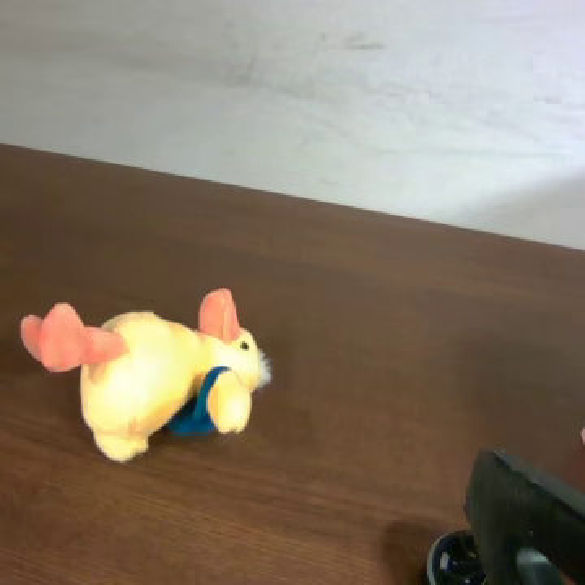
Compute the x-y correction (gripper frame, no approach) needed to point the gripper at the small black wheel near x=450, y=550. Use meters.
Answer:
right 0.10; down 0.14
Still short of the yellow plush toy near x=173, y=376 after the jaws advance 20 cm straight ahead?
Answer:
no
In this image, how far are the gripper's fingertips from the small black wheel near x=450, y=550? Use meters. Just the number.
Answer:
0.20
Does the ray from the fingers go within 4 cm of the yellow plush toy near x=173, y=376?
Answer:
no
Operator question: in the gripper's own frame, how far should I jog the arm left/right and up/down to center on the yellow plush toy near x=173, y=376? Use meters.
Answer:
left 0.03; down 0.09
